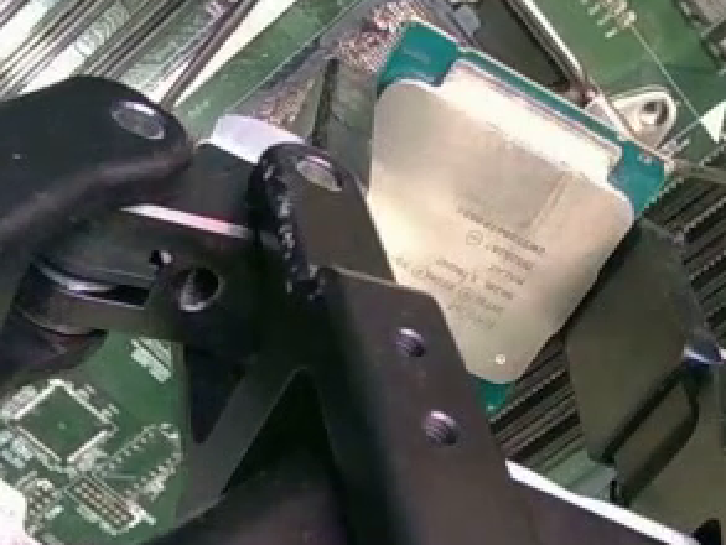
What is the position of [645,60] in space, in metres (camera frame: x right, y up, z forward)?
(0.055, 0.041, 0.187)

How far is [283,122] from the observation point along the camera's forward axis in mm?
189

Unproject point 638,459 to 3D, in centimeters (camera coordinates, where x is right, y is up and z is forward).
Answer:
(3.5, -2.4, 12.2)

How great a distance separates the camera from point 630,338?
0.134 m

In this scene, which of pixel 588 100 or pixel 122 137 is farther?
pixel 588 100

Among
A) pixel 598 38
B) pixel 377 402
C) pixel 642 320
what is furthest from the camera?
pixel 598 38

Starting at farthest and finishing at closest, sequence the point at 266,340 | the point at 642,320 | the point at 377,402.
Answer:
the point at 642,320 → the point at 266,340 → the point at 377,402

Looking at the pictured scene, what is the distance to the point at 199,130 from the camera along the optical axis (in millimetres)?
191

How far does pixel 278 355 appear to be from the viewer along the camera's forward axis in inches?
3.73

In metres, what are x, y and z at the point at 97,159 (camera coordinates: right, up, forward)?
(-0.025, 0.011, 0.096)

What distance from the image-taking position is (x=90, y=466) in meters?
0.227

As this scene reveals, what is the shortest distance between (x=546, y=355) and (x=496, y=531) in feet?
0.475

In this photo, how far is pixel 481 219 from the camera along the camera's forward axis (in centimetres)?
14.1

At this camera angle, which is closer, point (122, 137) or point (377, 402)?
point (377, 402)

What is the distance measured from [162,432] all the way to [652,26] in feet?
0.447

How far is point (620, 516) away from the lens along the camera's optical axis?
0.091 meters

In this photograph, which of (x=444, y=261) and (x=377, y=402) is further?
(x=444, y=261)

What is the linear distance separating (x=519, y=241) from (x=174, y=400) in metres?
0.106

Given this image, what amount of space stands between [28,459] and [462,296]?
0.416 feet

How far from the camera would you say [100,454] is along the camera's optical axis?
0.741 feet

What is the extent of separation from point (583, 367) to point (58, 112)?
82 millimetres

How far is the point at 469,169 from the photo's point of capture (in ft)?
0.457

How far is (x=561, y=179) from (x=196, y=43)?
0.264ft
